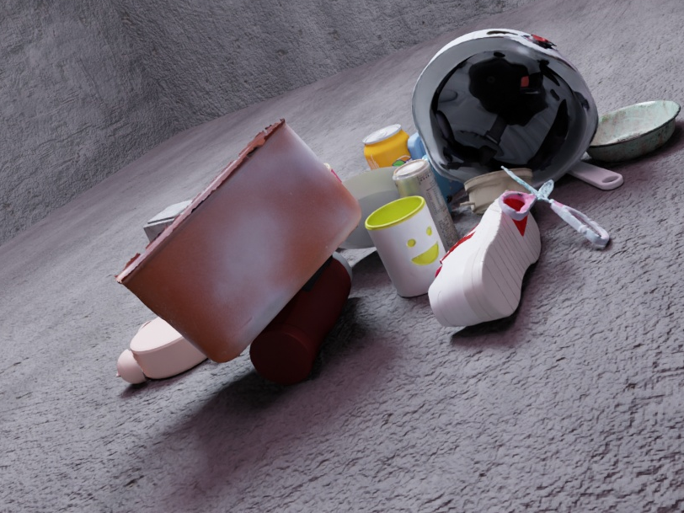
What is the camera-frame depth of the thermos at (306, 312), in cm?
96.7
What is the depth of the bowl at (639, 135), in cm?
114.7
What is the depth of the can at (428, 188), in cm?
104.6
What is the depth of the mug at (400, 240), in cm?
99.8
